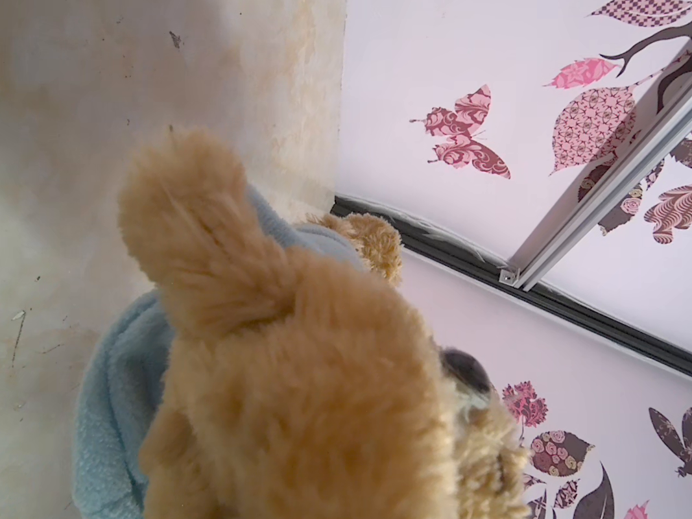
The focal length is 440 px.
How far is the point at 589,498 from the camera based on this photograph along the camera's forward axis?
0.77 meters

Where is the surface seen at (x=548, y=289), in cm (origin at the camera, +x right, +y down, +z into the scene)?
(41.7, 5.7, 90.8)

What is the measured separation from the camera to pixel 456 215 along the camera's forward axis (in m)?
0.89

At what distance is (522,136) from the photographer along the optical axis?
0.67 metres

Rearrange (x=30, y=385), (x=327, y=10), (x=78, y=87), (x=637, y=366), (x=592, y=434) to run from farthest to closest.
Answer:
1. (x=637, y=366)
2. (x=592, y=434)
3. (x=327, y=10)
4. (x=30, y=385)
5. (x=78, y=87)

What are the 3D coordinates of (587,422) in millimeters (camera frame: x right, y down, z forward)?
(453, 286, 827)

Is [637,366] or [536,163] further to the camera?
[637,366]

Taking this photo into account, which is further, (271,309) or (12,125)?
(12,125)

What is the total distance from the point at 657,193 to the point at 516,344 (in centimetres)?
36.5

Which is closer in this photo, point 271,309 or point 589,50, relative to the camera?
point 271,309

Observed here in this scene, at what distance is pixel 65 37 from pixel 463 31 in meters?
0.50

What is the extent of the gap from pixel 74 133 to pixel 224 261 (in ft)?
0.67

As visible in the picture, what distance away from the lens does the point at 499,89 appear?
2.053 ft

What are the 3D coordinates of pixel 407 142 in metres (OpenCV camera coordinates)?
(0.108, -0.193, 0.773)

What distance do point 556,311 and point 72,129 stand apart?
2.919 ft

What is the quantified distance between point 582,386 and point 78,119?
0.92 m

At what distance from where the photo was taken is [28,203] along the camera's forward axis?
0.22 m

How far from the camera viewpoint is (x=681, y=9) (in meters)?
0.46

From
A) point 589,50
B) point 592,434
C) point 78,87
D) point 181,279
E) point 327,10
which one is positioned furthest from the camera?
point 592,434

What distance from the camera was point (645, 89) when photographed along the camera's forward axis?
53.7 cm

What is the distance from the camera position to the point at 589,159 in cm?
65.1

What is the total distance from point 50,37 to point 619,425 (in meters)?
0.98

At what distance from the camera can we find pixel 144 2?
0.795ft
